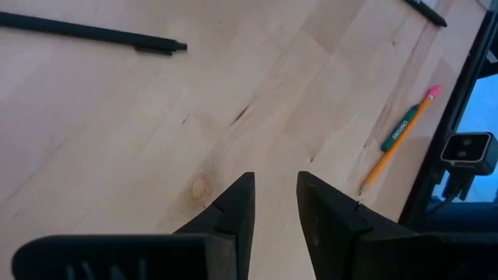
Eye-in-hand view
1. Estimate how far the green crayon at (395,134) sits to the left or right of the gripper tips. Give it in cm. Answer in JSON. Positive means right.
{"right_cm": 16.5}
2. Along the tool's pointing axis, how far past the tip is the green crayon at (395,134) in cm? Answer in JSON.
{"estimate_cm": 19.4}
